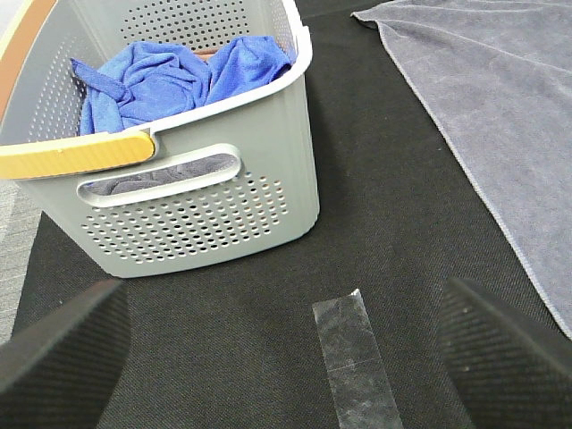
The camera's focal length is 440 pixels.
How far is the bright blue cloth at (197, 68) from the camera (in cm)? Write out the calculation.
True span ≈ 24.0 cm
Edge pixels: (83, 98), (279, 47)
Apparent span = √((279 - 83)² + (98 - 47)²) = 203 px
Distance = focal length · true span / apparent span = 440 · 24.0 / 203 = 52.0 cm
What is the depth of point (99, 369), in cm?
10.3
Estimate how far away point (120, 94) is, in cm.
51.7
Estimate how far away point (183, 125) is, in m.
0.300
